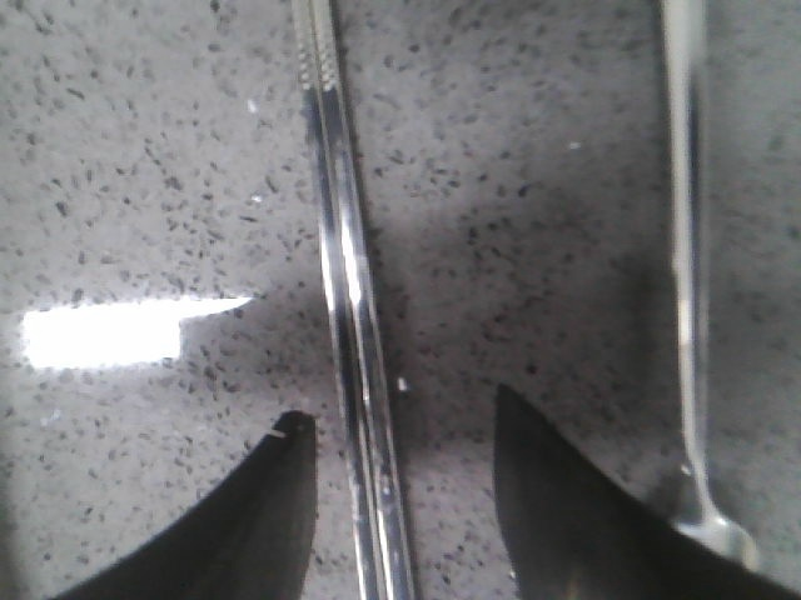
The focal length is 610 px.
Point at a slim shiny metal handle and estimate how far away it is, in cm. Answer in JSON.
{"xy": [379, 525], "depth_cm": 15.0}
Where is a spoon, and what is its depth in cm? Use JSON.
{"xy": [698, 519], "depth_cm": 15.3}
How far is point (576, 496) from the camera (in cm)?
8.1
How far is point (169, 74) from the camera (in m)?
0.130
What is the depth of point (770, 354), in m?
0.146
